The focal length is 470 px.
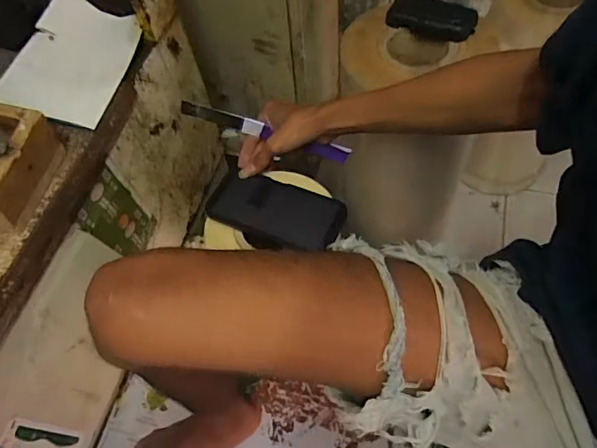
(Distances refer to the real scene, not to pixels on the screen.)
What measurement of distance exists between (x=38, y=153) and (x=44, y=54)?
19.7cm

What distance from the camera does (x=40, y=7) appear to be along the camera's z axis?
680mm

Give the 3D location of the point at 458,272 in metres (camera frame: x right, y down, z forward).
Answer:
(0.146, 0.044, 0.440)

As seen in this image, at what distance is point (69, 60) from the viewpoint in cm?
64.3

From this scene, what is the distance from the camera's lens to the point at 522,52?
1.359 ft

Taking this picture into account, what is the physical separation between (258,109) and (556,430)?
899 mm

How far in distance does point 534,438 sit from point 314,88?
2.634 ft

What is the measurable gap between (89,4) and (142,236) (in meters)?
0.368

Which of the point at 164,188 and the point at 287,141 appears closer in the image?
the point at 287,141

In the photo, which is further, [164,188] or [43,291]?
[164,188]

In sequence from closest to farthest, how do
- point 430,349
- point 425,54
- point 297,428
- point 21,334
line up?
point 430,349, point 21,334, point 425,54, point 297,428

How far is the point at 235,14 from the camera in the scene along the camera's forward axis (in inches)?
36.16

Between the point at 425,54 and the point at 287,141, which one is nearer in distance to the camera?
the point at 287,141

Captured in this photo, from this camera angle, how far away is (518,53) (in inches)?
16.50

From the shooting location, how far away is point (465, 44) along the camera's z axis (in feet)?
1.914

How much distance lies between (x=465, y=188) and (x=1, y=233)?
881 mm

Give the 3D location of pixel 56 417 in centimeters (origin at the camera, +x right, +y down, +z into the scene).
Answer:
(-33.8, 26.8, 65.0)

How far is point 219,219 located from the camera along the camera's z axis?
1.978ft

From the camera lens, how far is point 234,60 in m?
1.006

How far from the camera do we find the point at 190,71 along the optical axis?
808 millimetres

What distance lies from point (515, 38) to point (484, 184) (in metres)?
0.363

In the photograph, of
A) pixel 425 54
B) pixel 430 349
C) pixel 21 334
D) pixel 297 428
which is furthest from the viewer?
pixel 297 428

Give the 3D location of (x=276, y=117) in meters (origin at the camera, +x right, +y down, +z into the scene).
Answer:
(-0.028, -0.135, 0.589)
